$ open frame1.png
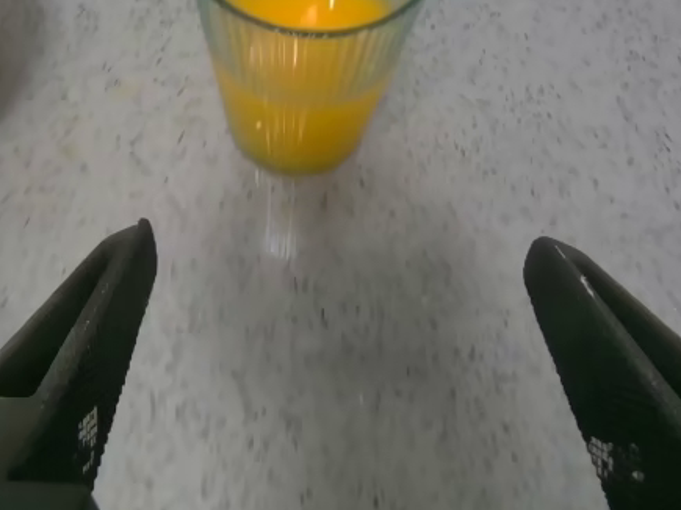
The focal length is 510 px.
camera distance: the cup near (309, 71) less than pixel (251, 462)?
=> yes
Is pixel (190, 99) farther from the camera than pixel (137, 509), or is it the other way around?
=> pixel (190, 99)
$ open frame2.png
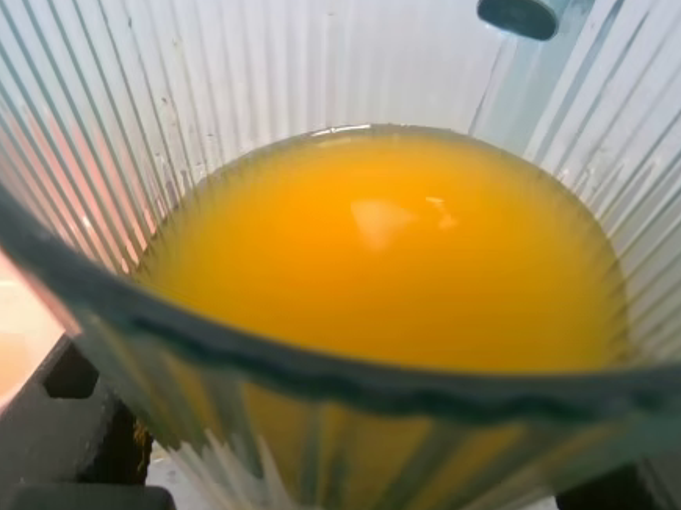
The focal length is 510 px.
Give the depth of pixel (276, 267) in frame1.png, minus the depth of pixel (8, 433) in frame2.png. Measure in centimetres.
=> 17.3cm
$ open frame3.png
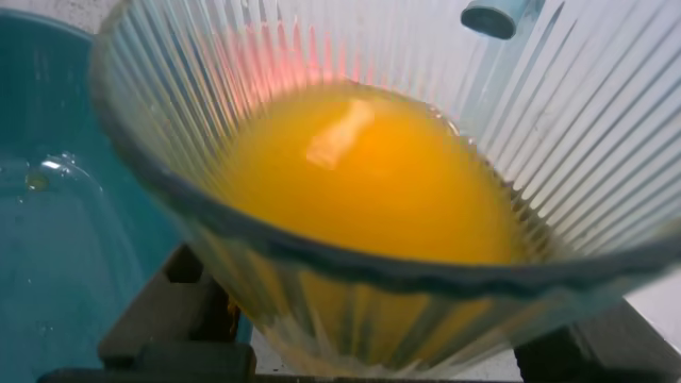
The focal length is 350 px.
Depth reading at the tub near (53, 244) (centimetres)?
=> ~18.9cm
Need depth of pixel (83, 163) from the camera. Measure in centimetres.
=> ~20.5cm
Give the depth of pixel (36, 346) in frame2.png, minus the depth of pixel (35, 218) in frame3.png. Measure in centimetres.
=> 5.1cm
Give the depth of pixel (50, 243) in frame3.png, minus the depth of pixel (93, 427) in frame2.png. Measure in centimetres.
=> 11.9cm
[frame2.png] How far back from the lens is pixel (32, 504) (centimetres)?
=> ~5.6cm
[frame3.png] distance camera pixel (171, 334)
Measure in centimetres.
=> ~6.6cm
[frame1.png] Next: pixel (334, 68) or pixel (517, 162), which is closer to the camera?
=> pixel (334, 68)
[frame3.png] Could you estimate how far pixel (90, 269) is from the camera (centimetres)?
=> ~19.0cm
